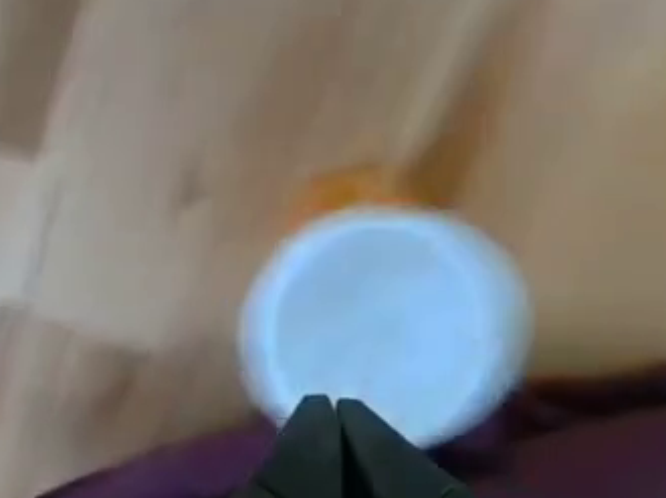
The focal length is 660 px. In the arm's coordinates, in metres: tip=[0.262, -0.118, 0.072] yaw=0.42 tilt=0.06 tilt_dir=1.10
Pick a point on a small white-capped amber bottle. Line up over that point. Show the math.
Small white-capped amber bottle: at (382, 325)
Where the gripper would land: (304, 305)
Gap right in the picture ~ 0.010 m
Gap up in the picture ~ 0.014 m (measured in the arm's xy plane; from this camera angle, the point appears below the landing spot)
Picture right, in the arm's axes = (cos(yaw), sin(yaw)) = (cos(0.42), sin(0.42)) = (0.913, 0.408)
Picture up, in the arm's axes = (-sin(yaw), cos(yaw)) = (-0.408, 0.913)
Move = gap right * picture right + gap up * picture up = 0.010 * (0.913, 0.408) + 0.014 * (-0.408, 0.913) = (0.003, 0.017) m
Goal = tip + move = (0.262, -0.118) + (0.003, 0.017) = (0.265, -0.101) m
Distance to move = sqrt(0.003**2 + 0.017**2) = 0.017 m
Lined up already (within 0.02 m)? 0.017 < 0.02, so yes
